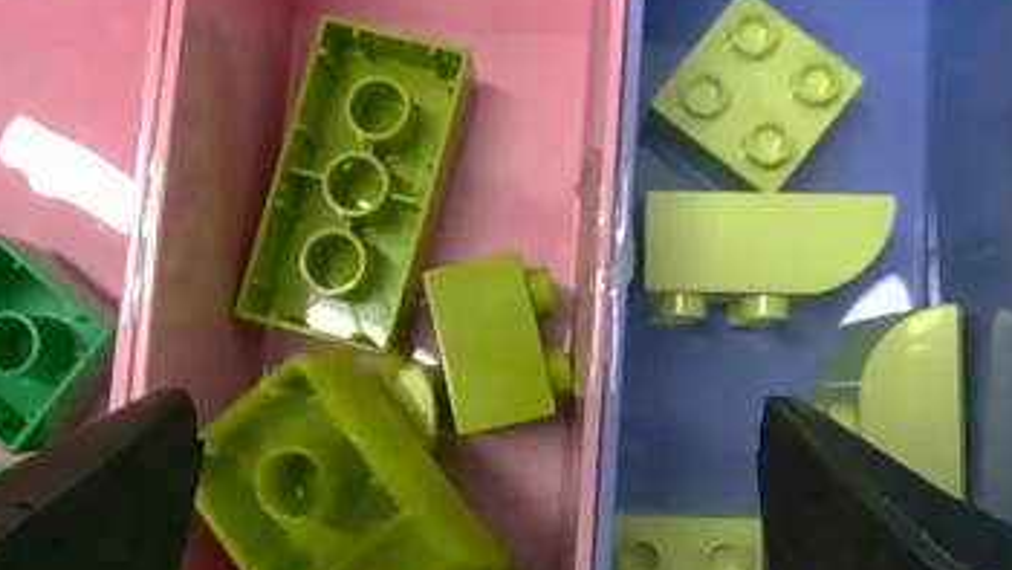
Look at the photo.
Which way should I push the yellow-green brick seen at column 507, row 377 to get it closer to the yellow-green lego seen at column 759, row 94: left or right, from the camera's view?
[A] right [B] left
[A]
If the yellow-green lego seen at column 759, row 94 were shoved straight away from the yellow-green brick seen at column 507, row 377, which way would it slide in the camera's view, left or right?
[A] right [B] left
[A]
